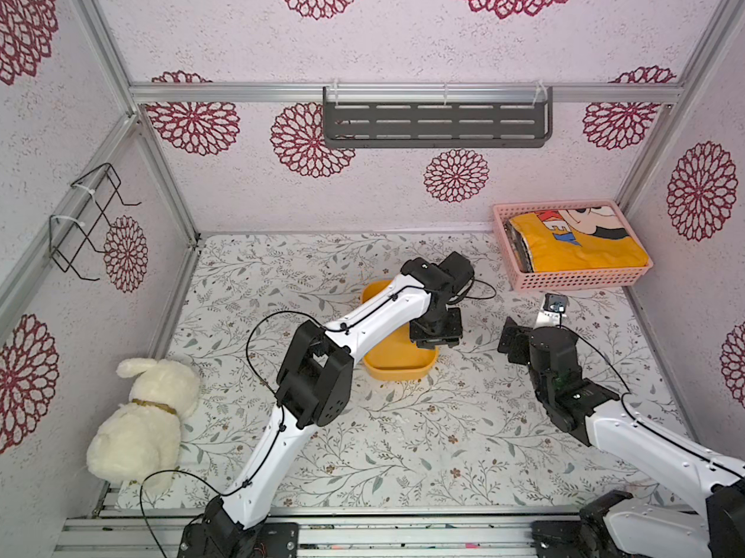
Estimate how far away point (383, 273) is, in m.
1.156
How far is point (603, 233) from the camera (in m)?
1.145
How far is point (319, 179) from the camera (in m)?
1.151
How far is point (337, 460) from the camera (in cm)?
85.2
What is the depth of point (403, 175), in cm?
114.8
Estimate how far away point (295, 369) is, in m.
0.605
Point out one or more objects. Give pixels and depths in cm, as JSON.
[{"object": "pink plastic basket", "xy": [521, 280], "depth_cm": 107.0}, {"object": "yellow cartoon folded shirt", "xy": [572, 239], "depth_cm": 112.1}]
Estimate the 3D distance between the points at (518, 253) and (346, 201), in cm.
48.3
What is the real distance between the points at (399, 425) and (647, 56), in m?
0.925
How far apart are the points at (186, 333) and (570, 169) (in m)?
1.046
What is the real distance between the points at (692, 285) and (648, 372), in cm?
21.3
